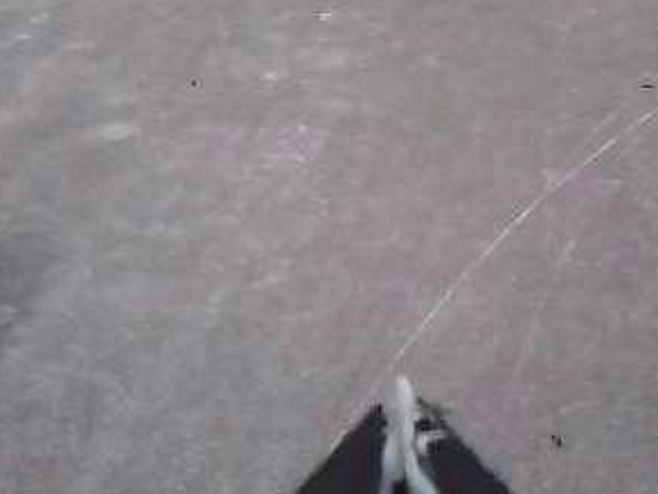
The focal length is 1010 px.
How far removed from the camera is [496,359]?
0.320 meters

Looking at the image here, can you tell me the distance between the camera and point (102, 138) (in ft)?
1.525

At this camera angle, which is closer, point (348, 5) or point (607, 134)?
point (607, 134)

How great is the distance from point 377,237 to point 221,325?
7.3 centimetres

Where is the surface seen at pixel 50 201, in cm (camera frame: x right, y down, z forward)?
(-11.2, -1.8, 42.1)

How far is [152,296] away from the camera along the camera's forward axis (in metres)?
0.363

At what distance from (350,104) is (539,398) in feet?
0.702

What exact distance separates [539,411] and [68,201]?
21.7 cm

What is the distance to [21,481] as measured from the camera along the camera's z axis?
29.4 centimetres

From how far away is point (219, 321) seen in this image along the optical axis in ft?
1.142

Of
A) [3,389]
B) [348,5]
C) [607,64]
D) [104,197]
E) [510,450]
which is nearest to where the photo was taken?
[510,450]

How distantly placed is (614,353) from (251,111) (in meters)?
0.226

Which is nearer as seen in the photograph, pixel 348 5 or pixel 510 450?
pixel 510 450

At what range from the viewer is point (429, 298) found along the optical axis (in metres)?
0.351

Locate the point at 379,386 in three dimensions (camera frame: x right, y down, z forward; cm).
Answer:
(1.6, 4.3, 31.5)

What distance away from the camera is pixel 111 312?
35.7cm

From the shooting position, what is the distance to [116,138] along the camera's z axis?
0.464 meters

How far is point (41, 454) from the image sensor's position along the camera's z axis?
0.302 meters

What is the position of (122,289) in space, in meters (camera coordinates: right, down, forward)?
(-0.073, 0.015, 0.367)

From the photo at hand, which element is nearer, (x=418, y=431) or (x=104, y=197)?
(x=418, y=431)

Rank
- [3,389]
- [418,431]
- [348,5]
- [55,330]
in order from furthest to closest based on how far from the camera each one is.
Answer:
1. [348,5]
2. [55,330]
3. [3,389]
4. [418,431]

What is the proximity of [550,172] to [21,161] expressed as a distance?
227 mm

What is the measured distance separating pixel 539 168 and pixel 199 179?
5.60 inches
